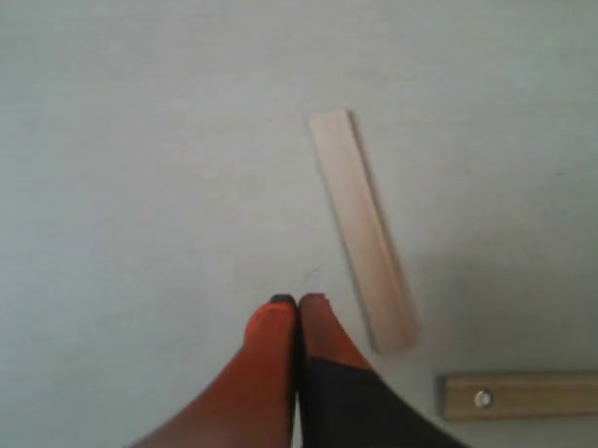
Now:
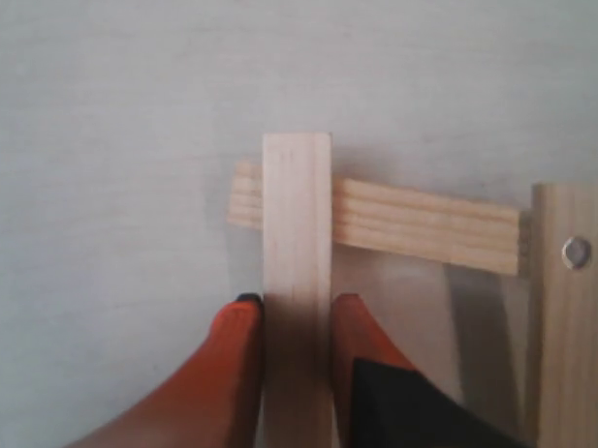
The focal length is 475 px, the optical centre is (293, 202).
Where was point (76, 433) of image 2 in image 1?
on the gripper
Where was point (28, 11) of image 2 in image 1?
out of view
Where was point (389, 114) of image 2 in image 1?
out of view
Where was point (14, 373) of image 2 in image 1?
[379, 60]
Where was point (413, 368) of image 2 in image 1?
on the gripper
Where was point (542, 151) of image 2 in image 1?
out of view
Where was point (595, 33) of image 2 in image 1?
out of view
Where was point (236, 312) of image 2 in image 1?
on the gripper
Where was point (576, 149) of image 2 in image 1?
out of view
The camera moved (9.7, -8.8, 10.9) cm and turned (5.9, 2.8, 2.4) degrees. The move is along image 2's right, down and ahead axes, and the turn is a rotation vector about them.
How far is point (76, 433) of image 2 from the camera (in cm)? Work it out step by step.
In image 1: it moves with the camera, so can't triangulate
Depth by eye ≈ 6.2 cm
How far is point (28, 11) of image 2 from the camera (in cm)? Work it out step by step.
In image 1: out of view, so can't triangulate
Depth by eye ≈ 14.2 cm
